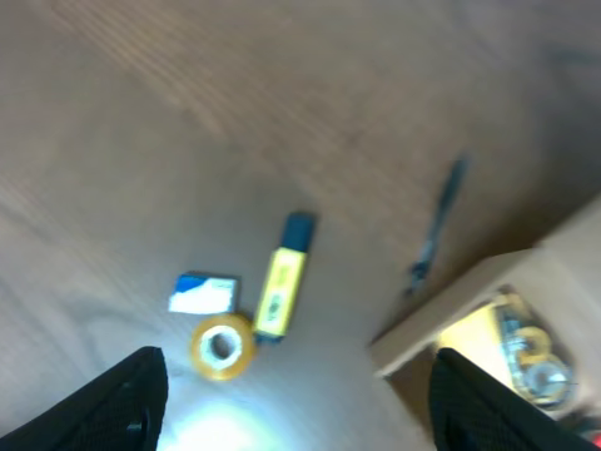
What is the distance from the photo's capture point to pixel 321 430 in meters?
0.352

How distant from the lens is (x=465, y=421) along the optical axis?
3.06 inches

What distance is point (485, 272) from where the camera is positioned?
0.312m

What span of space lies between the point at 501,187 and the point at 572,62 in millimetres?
140

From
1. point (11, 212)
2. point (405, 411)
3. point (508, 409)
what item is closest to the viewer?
point (508, 409)

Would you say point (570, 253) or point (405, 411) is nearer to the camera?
point (570, 253)

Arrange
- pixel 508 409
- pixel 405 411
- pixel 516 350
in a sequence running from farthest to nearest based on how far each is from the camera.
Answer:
pixel 405 411
pixel 516 350
pixel 508 409

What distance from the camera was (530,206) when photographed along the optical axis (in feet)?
1.197

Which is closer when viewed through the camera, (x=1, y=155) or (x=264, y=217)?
(x=264, y=217)

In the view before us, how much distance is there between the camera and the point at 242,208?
387 millimetres

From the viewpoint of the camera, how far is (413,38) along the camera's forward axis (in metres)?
0.398

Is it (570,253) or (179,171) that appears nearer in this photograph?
(570,253)

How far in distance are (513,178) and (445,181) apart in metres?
0.061

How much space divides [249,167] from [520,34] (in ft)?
0.949

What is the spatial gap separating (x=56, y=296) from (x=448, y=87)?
1.405 ft

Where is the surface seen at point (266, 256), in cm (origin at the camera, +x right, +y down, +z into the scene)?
(-3.2, 2.8, 37.9)

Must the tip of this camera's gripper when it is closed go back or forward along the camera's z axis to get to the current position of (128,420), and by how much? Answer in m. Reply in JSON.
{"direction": "back", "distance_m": 0.017}

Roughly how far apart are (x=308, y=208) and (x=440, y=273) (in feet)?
0.432

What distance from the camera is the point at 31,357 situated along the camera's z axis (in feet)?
1.257

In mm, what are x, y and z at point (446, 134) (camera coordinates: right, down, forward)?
(136, -85, 381)

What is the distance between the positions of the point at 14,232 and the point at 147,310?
0.164 metres

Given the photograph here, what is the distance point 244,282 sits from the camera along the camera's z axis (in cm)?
37.7

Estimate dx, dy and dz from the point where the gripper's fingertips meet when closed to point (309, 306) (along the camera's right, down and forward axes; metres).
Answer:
(0.011, 0.039, 0.273)

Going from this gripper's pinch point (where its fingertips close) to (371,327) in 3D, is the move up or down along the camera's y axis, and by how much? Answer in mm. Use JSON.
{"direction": "down", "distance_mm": 57}

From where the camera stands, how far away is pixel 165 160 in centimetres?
40.1

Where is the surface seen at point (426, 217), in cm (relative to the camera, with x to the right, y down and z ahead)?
(11.4, -0.7, 37.1)

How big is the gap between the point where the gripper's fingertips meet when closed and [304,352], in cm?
27.9
